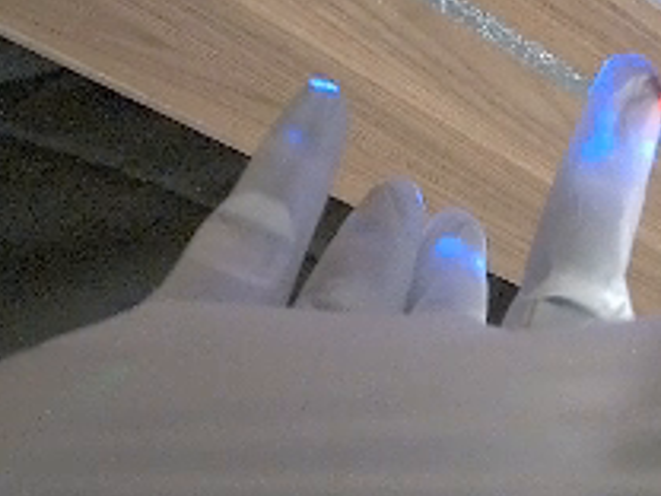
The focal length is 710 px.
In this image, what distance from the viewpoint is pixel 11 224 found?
534 millimetres

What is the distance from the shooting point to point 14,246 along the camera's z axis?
531 mm

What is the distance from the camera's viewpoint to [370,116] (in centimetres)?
50.1

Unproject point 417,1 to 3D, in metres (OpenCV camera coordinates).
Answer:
(0.051, -0.124, 0.391)

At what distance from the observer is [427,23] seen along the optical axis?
0.403 metres

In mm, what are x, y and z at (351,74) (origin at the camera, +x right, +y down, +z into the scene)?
(18, -103, 467)

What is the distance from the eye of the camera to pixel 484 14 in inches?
15.03

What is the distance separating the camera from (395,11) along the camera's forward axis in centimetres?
40.3

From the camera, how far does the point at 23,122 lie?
55.6 centimetres

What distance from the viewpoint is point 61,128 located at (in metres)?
0.563

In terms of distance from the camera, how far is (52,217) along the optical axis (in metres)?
0.544

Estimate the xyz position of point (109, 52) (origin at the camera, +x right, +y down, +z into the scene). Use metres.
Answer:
(-0.144, -0.123, 0.534)
